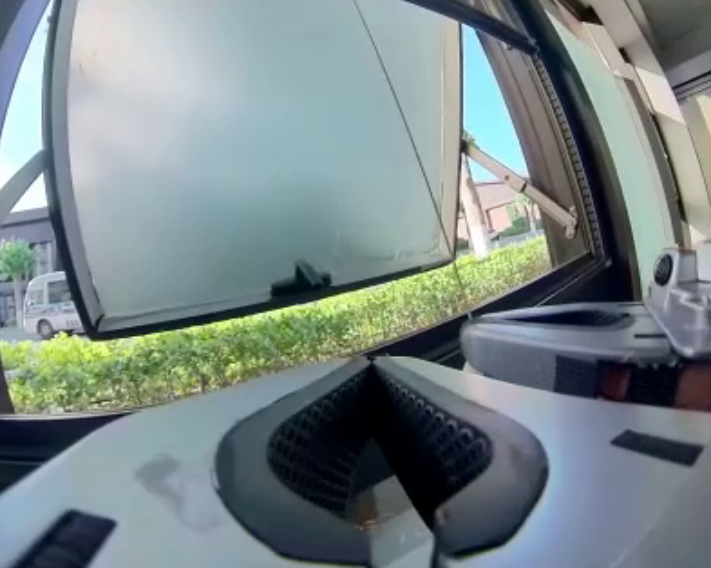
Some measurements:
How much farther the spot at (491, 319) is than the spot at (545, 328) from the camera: 26 millimetres.
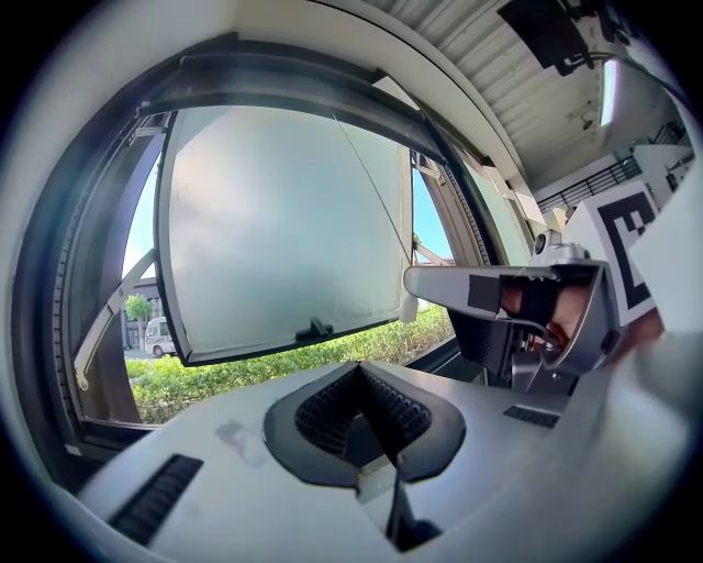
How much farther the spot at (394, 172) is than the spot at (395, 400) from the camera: 506 millimetres.
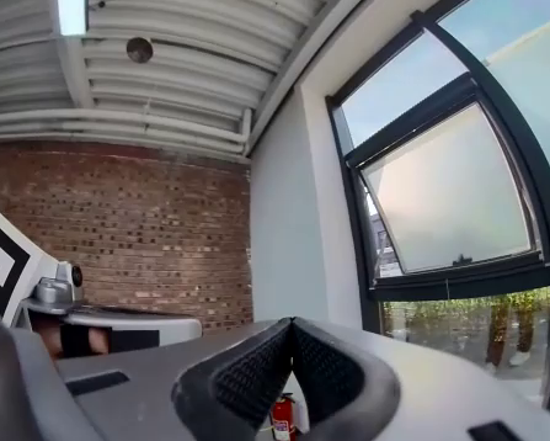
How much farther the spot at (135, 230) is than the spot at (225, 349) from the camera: 1452 millimetres.
